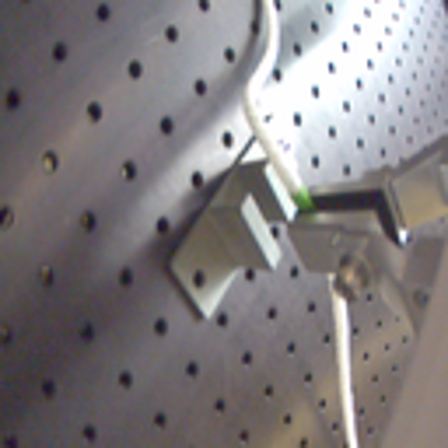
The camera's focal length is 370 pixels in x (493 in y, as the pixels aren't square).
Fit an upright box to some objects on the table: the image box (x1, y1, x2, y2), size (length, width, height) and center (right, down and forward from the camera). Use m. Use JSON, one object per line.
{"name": "metal bracket", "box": [172, 161, 298, 318], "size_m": [0.053, 0.029, 0.029], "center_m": [0.005, 0.007, 0.171]}

